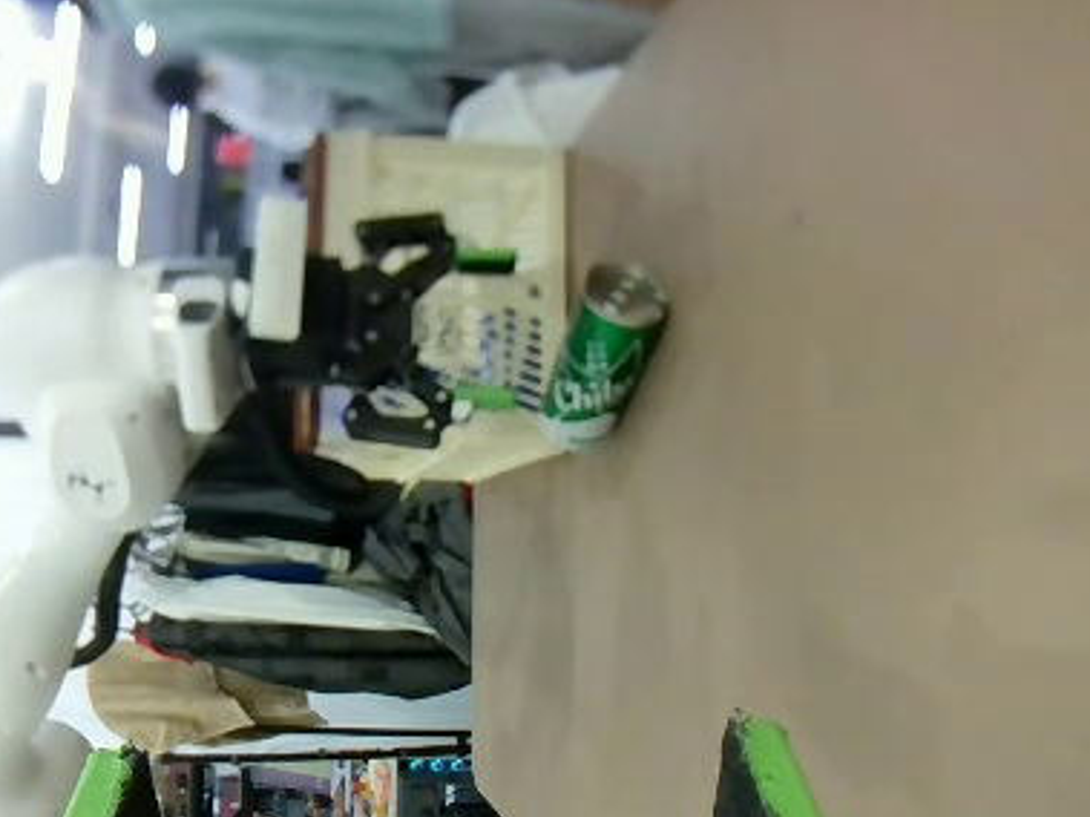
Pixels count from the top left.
* **the can seen at <619, 320> z distance from camera:** 61.0 centimeters
* **the can seen at <619, 320> measured width:** 5.5 centimeters
